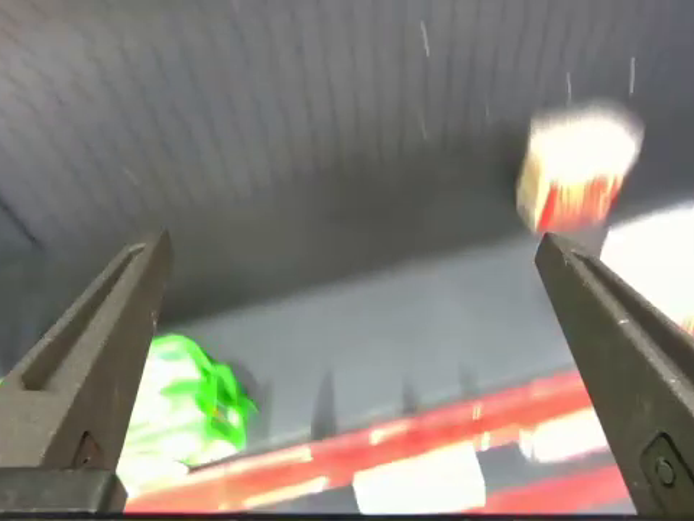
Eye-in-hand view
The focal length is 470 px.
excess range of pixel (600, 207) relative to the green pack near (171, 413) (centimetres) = 17.2
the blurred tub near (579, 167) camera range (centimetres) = 39.3
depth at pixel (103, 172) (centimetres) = 48.0
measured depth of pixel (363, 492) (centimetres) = 36.8
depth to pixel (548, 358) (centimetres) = 38.5
